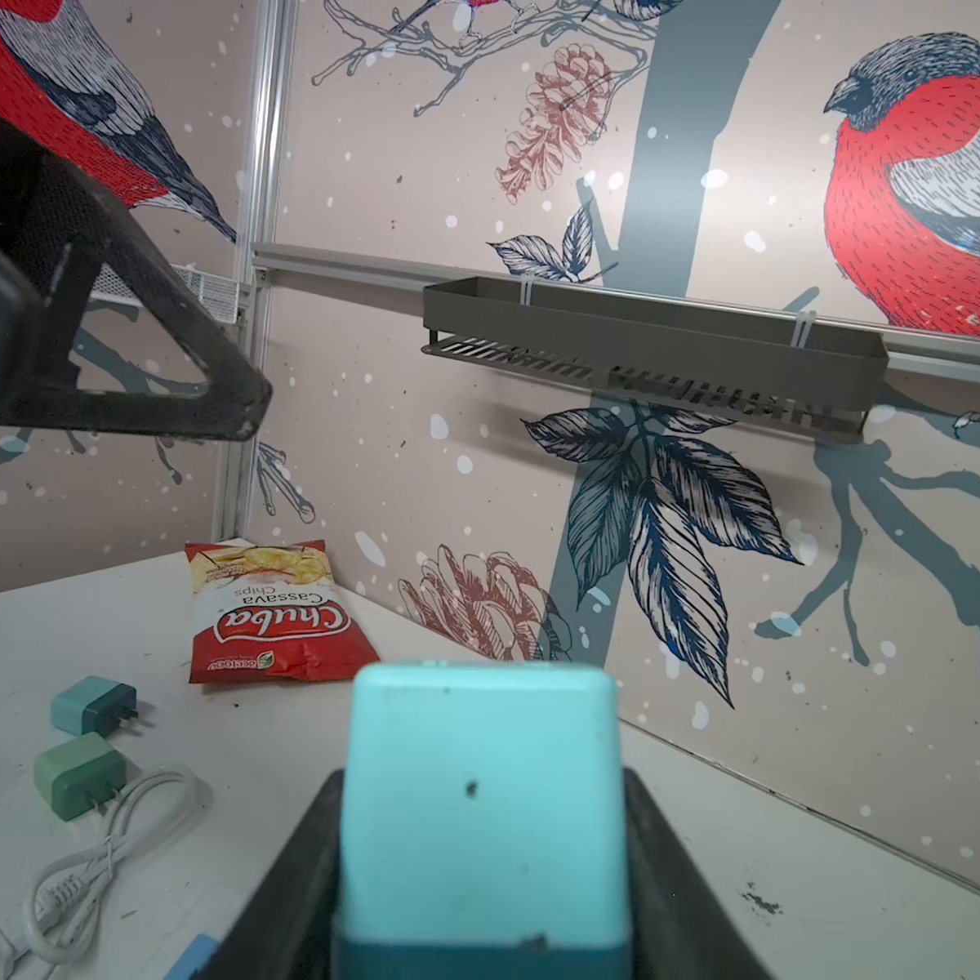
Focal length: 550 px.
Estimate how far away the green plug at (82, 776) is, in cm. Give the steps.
Actual span ~ 4.8 cm
Endpoints: (65, 743), (96, 804)
Span in the image = sqrt((96 - 65)**2 + (804 - 743)**2) = 68 px
Distance = focal length * actual span / span in the image = 550 * 4.8 / 68 = 38.8 cm
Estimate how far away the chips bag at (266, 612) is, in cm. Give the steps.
Actual span ~ 15.6 cm
Endpoints: (194, 614), (345, 610)
Span in the image = sqrt((345 - 194)**2 + (614 - 610)**2) = 151 px
Distance = focal length * actual span / span in the image = 550 * 15.6 / 151 = 56.8 cm
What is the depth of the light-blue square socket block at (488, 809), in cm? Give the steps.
Actual span ~ 3.9 cm
Endpoints: (342, 805), (623, 814)
Span in the image = sqrt((623 - 342)**2 + (814 - 805)**2) = 281 px
Distance = focal length * actual span / span in the image = 550 * 3.9 / 281 = 7.6 cm
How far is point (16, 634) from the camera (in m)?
0.543
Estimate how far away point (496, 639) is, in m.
0.726
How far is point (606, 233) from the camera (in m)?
0.627
